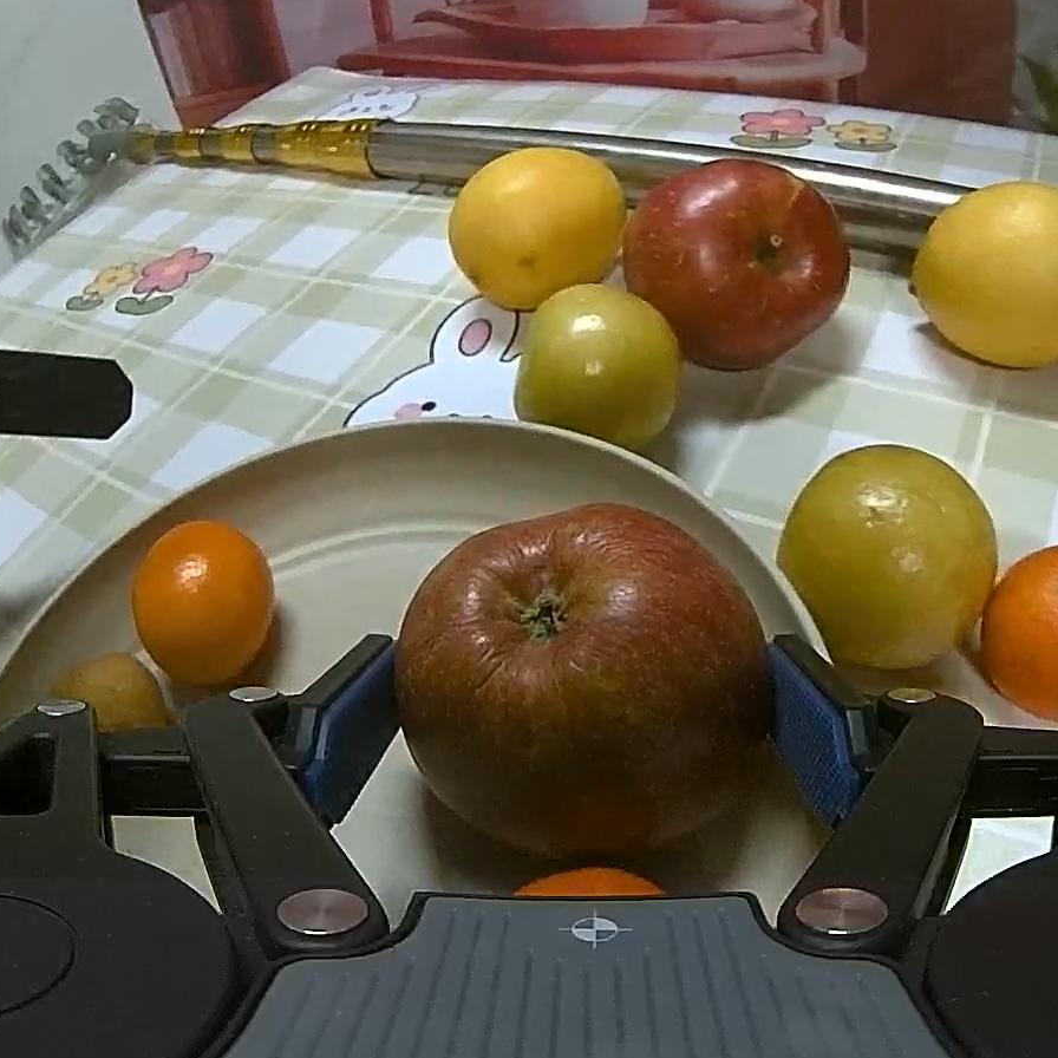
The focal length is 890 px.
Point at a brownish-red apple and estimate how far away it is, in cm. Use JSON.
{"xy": [582, 673], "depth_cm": 11.5}
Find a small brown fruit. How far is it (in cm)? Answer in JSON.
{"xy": [111, 692], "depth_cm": 15.8}
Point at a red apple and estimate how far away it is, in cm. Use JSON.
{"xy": [736, 259], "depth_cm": 23.9}
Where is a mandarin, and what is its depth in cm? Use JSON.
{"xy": [204, 599], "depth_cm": 18.0}
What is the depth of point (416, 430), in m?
0.220
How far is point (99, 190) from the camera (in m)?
0.528
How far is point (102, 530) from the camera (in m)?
0.267
